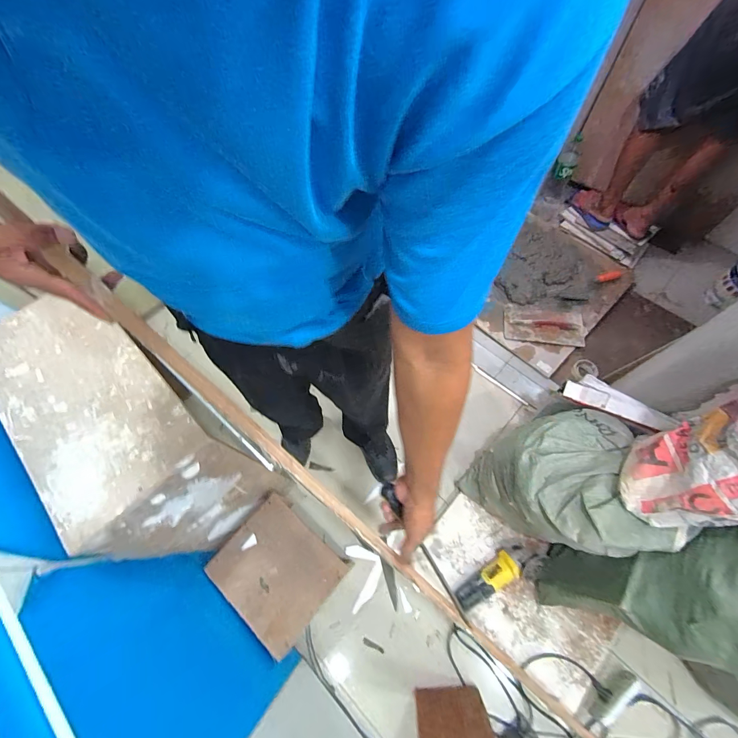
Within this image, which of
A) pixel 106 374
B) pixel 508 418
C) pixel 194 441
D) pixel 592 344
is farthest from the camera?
pixel 592 344

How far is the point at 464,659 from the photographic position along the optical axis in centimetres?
99.0

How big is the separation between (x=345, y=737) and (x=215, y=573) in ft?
1.791

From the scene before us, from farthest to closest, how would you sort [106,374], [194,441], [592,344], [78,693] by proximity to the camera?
[592,344], [106,374], [194,441], [78,693]

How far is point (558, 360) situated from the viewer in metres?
1.350

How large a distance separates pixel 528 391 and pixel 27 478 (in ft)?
4.671

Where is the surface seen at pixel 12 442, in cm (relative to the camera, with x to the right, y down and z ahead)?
(-70.9, 14.5, 67.8)

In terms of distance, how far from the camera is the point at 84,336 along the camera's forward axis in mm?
775

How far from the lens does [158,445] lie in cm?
65.6

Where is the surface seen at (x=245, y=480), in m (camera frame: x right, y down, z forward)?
(-0.325, 0.295, 0.899)

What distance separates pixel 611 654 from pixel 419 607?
551 millimetres

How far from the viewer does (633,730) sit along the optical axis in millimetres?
904

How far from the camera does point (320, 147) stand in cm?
16.2

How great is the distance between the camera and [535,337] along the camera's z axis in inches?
54.40

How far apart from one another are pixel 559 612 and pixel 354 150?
1.323 metres

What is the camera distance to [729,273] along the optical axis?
53.76 inches

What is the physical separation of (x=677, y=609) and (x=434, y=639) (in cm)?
63.0

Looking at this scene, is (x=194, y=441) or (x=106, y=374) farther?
(x=106, y=374)

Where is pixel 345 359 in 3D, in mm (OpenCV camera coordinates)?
(-39, -16, 575)

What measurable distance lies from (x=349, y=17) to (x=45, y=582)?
2.590 feet

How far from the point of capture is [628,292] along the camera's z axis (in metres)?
1.525

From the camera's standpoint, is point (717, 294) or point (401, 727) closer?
point (401, 727)

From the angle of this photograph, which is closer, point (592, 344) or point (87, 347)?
point (87, 347)
